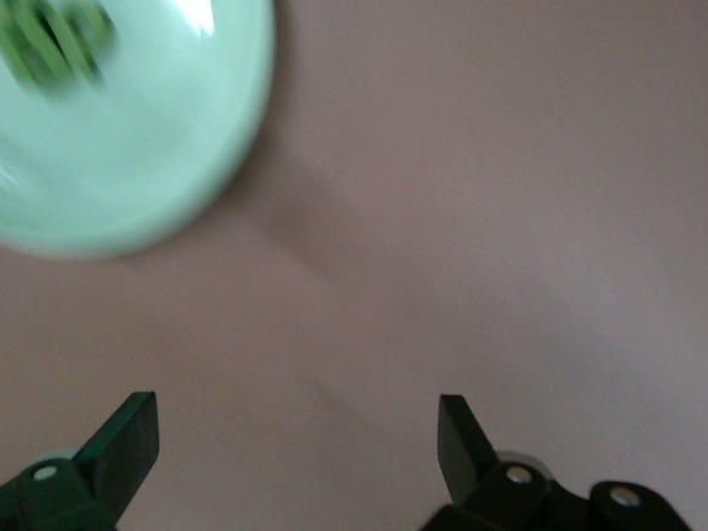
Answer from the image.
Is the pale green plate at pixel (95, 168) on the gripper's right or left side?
left
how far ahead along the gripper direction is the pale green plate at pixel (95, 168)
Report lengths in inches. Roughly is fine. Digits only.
3
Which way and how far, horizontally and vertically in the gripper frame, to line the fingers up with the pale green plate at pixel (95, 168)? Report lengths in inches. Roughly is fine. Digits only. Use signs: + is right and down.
-4, -4
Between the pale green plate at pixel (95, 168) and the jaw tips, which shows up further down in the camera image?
the jaw tips
